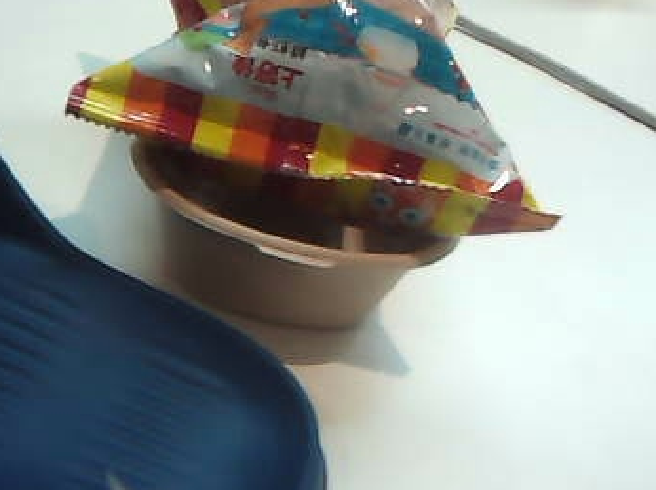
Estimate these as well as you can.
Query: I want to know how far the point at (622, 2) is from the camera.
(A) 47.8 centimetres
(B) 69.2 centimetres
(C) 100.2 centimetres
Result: B
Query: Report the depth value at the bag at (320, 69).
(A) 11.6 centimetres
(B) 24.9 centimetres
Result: B
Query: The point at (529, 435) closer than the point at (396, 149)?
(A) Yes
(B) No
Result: B
